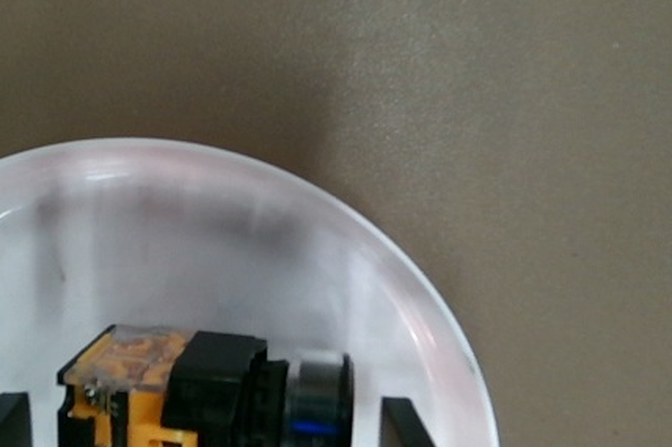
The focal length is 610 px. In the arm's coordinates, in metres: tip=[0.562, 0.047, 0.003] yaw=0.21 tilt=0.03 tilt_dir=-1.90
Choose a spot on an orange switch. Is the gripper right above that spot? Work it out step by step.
Orange switch: at (203, 427)
Where the gripper would land: (211, 413)
Offset right in the picture ≈ 0.000 m
Offset up in the picture ≈ 0.011 m (measured in the arm's xy plane; from this camera angle, the point appears below the landing spot)
Picture right, in the arm's axes = (cos(yaw), sin(yaw)) = (cos(0.21), sin(0.21)) = (0.978, 0.208)
Picture up, in the arm's axes = (-sin(yaw), cos(yaw)) = (-0.208, 0.978)
Move = offset right * picture right + offset up * picture up = 0.000 * (0.978, 0.208) + 0.011 * (-0.208, 0.978) = (-0.002, 0.011) m
Goal = tip + move = (0.562, 0.047) + (-0.002, 0.011) = (0.560, 0.058) m
Length of the move = sqrt((-0.002)^2 + 0.011^2) = 0.011 m
Lined up (within 0.02 m)? 0.011 < 0.02, so yes
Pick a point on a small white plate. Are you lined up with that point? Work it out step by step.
Small white plate: at (138, 236)
Where the gripper would land: (211, 413)
Offset right in the picture ≈ -0.018 m
Offset up in the picture ≈ 0.048 m
Picture right, in the arm's axes = (cos(yaw), sin(yaw)) = (cos(0.21), sin(0.21)) = (0.978, 0.208)
Picture up, in the arm's axes = (-sin(yaw), cos(yaw)) = (-0.208, 0.978)
Move = offset right * picture right + offset up * picture up = -0.018 * (0.978, 0.208) + 0.048 * (-0.208, 0.978) = (-0.028, 0.043) m
Goal = tip + move = (0.562, 0.047) + (-0.028, 0.043) = (0.534, 0.090) m
Length of the move = sqrt((-0.028)^2 + 0.043^2) = 0.051 m
Lined up (within 0.02 m)? 0.051 >= 0.02, so no
